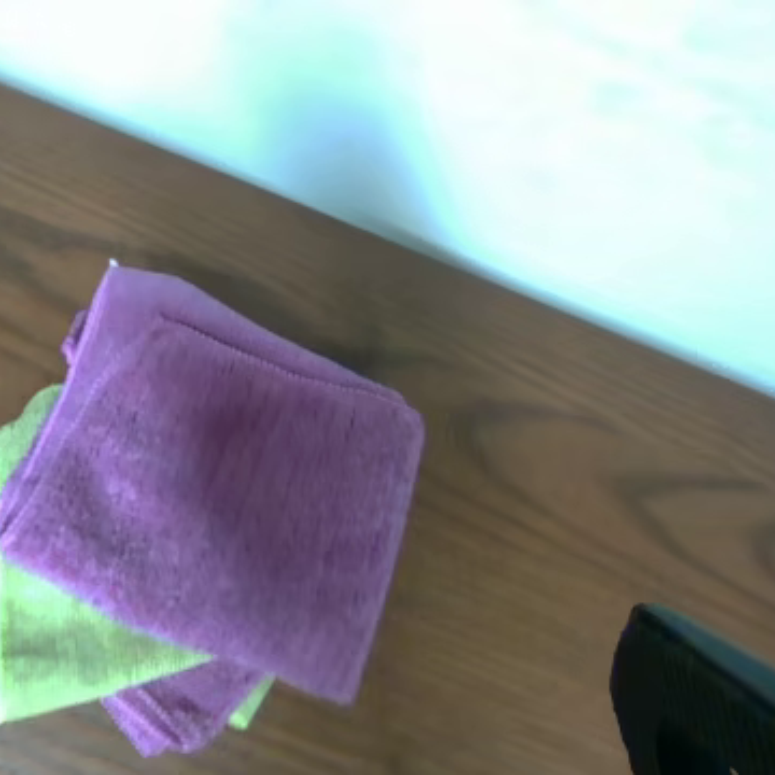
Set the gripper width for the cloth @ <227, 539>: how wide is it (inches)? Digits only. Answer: 5.5
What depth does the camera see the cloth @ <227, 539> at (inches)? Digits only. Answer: 10.2
